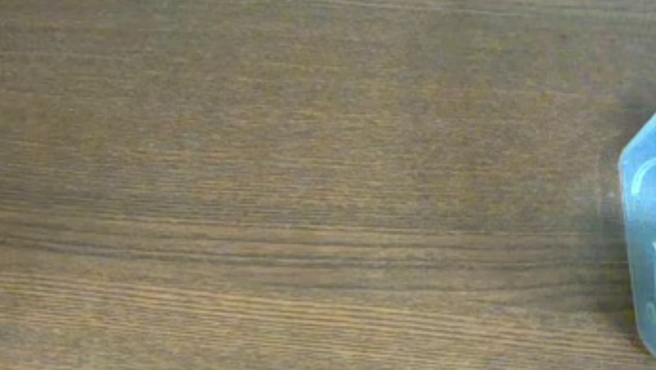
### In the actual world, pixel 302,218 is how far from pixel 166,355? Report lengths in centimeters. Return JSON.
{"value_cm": 9.4}

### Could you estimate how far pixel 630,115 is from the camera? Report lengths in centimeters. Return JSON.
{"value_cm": 35.5}

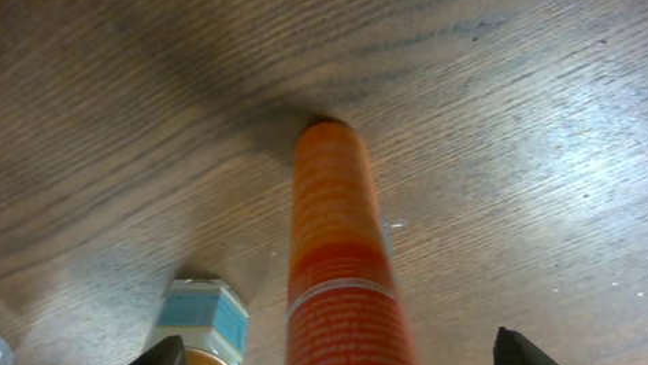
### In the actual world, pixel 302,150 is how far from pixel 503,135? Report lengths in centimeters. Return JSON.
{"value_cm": 7.9}

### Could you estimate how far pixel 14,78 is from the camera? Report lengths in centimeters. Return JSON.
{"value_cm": 15.6}

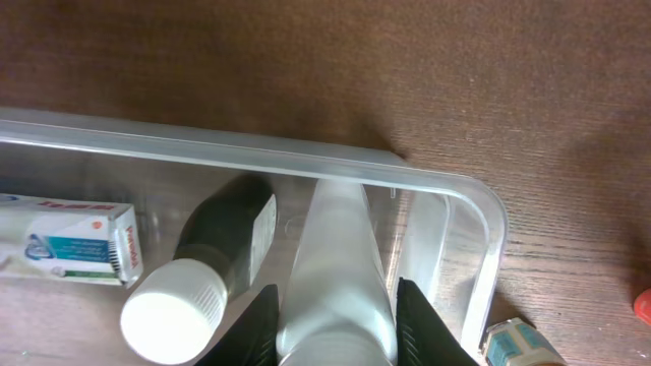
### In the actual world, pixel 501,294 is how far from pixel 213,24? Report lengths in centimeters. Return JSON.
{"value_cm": 26.0}

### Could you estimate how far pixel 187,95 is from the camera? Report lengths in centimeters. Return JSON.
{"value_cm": 19.9}

